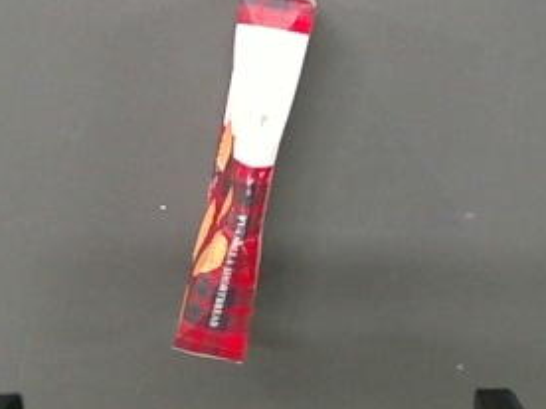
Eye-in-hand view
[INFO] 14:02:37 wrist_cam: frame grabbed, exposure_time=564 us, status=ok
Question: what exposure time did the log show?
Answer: 564 us

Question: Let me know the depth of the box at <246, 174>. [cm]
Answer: Estimated at 41.5 centimetres.

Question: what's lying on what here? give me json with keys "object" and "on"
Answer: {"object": "shortbread package", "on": "grey surface"}

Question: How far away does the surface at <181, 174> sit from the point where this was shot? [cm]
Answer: It's about 52.6 centimetres away.

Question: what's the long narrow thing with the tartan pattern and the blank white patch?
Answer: a package of shortbread

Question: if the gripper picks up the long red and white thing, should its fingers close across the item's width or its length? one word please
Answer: width

